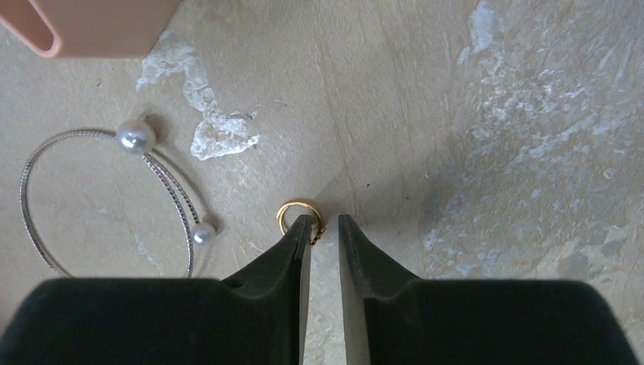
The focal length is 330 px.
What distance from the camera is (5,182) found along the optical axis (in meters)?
0.172

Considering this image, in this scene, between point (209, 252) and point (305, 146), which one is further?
point (209, 252)

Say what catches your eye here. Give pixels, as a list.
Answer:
- small gold ring (285, 208)
- thin wire hoop (170, 182)

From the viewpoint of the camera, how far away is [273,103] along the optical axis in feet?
0.454

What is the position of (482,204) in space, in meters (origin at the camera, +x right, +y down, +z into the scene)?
(0.066, 0.007, 0.141)

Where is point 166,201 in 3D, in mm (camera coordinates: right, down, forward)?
(-80, 7, 163)

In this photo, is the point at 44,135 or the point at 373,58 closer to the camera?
the point at 373,58

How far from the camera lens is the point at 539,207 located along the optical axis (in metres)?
0.138

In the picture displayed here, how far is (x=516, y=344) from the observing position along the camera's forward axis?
30 millimetres

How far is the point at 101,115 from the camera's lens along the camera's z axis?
0.495ft

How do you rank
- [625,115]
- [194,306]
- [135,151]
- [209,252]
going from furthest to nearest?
[209,252] > [135,151] > [625,115] > [194,306]

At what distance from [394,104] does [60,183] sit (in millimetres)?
171

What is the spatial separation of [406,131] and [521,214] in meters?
0.061

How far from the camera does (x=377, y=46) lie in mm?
125

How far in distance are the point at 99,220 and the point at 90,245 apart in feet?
0.061

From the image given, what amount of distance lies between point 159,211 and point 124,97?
0.184 ft

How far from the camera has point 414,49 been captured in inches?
4.88

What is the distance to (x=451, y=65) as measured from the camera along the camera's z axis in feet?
0.407
